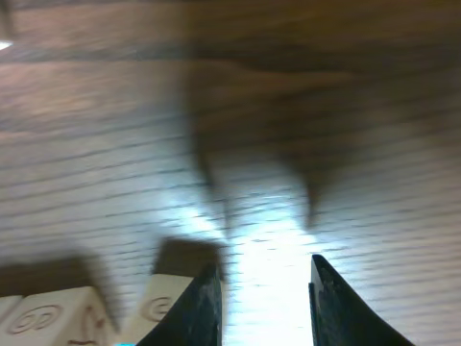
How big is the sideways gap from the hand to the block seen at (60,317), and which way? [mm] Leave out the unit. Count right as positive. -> -67
